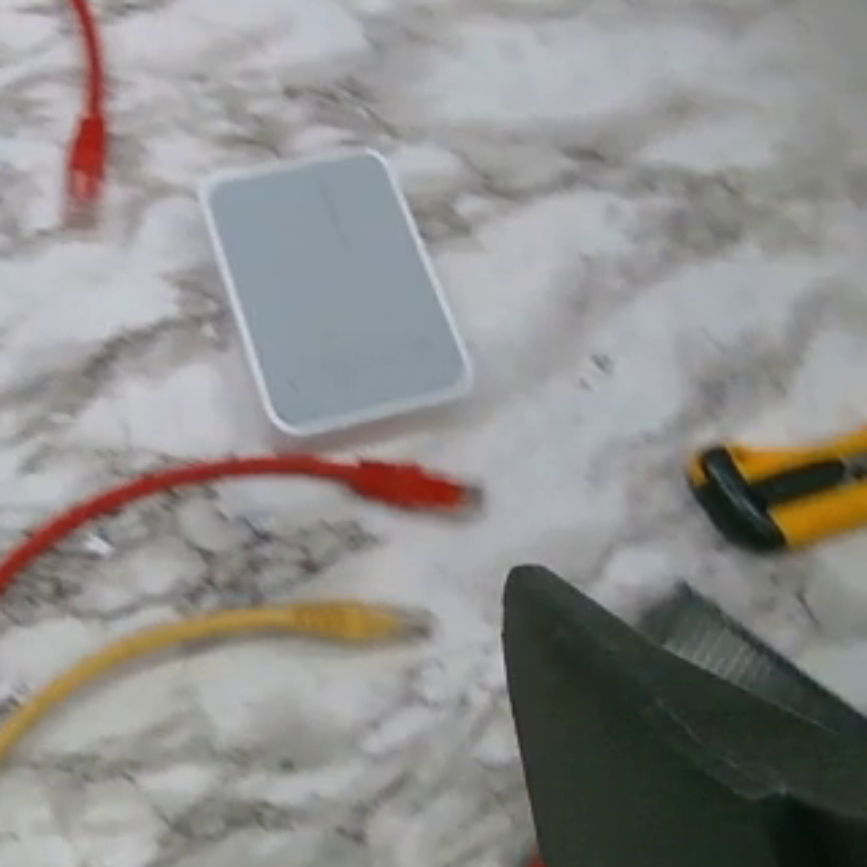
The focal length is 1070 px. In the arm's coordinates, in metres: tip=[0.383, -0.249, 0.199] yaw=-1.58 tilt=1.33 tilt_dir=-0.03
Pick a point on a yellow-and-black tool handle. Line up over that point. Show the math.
Yellow-and-black tool handle: at (773, 502)
Going straight down, the gripper lands at: (227, 788)
Error right in the picture ≈ 0.171 m
Error up in the picture ≈ 0.084 m
Picture right, in the arm's axes = (cos(yaw), sin(yaw)) = (cos(-1.58), sin(-1.58)) = (-0.009, -1.000)
Picture up, in the arm's axes = (-sin(yaw), cos(yaw)) = (1.000, -0.009)
Move = error right × picture right + error up × picture up = 0.171 × (-0.009, -1.000) + 0.084 × (1.000, -0.009) = (0.082, -0.172) m
Goal = tip + move = (0.383, -0.249) + (0.082, -0.172) = (0.465, -0.421) m
Distance to move = √(0.082² + (-0.172)²) = 0.191 m
Lined up before the move (within 0.02 m)? 0.191 ≥ 0.02, so no
